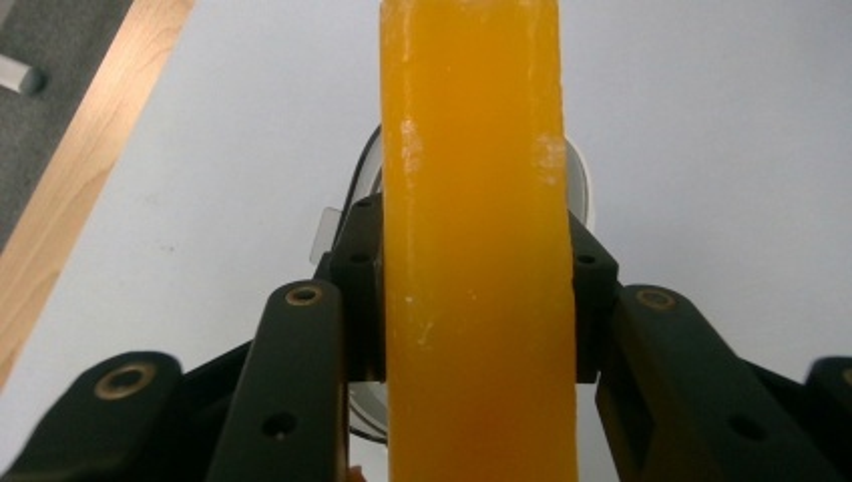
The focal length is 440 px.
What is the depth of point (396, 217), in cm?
7.7
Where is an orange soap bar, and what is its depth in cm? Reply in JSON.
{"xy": [477, 235], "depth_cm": 7.5}
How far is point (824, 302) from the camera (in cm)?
18.0
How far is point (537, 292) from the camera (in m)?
0.075
